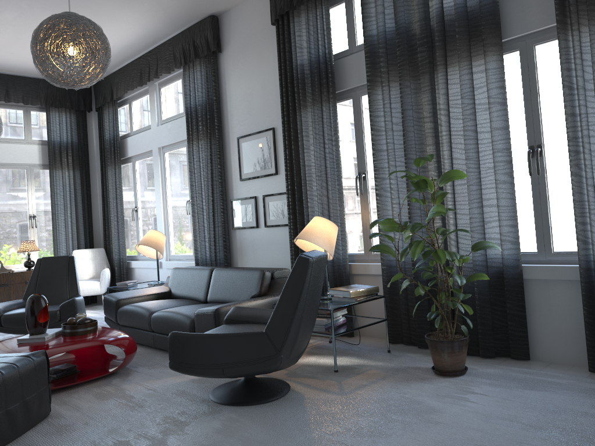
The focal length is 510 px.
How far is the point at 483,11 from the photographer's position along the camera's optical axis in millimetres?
3408

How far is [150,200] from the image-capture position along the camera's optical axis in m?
6.99

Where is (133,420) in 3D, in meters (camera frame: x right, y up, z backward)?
(-0.87, -1.15, -2.73)

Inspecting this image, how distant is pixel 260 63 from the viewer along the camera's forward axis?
17.0ft

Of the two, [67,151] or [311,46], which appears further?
[67,151]

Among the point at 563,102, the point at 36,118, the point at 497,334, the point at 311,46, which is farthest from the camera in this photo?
the point at 36,118

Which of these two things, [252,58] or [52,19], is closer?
[52,19]

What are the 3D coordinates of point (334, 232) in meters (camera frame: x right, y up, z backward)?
(0.28, -0.22, -3.83)

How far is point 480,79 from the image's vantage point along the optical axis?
136 inches

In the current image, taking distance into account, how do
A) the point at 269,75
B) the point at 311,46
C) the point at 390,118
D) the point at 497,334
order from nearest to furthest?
the point at 497,334 < the point at 390,118 < the point at 311,46 < the point at 269,75

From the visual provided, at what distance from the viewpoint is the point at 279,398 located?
2.91 m

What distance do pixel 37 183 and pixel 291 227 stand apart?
4541 millimetres

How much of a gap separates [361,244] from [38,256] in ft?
16.8

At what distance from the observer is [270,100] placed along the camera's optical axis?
507 centimetres

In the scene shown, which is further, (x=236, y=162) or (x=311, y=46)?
(x=236, y=162)

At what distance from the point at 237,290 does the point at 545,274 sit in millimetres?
2363

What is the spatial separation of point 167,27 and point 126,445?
4707mm

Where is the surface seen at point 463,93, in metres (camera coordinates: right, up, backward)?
(1.12, 0.74, -3.48)

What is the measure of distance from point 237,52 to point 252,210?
5.50 feet

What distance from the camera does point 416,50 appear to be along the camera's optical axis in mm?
3786

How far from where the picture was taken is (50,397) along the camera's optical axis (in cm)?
290

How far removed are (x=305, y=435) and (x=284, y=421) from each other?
0.22 metres

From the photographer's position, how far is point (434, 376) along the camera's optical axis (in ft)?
10.2
